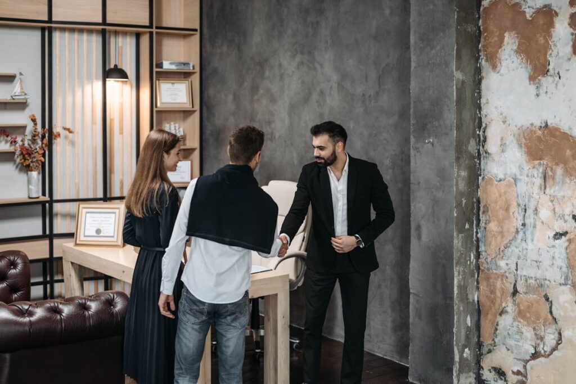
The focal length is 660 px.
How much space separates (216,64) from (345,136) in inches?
121

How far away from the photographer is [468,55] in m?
3.84

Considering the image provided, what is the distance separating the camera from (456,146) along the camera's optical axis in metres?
3.81

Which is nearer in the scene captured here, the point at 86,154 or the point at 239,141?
the point at 239,141

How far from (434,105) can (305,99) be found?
5.28 feet

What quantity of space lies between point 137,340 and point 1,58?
3688mm

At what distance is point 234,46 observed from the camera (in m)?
6.20

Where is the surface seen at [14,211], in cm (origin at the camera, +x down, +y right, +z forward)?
(18, -244, 587)

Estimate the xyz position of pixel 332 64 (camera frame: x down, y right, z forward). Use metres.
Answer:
(-0.98, 0.34, 5.04)

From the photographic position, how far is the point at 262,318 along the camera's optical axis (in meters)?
5.76

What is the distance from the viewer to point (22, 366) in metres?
2.74

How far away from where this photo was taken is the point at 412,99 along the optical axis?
13.4ft

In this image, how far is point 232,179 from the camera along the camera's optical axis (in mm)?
2766

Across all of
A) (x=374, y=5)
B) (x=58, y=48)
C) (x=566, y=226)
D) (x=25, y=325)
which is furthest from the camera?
(x=58, y=48)

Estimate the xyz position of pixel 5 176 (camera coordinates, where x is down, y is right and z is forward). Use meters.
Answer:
(-0.14, -2.50, 5.82)

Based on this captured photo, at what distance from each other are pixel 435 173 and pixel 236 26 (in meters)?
2.99

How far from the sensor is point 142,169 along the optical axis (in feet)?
10.5

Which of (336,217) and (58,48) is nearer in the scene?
(336,217)

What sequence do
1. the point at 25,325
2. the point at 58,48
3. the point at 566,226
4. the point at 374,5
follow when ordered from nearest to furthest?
the point at 25,325 → the point at 566,226 → the point at 374,5 → the point at 58,48

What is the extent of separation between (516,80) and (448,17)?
53 centimetres

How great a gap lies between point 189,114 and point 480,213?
353cm

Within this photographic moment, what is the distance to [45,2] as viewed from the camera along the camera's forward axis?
18.8ft

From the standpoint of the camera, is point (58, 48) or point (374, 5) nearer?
point (374, 5)
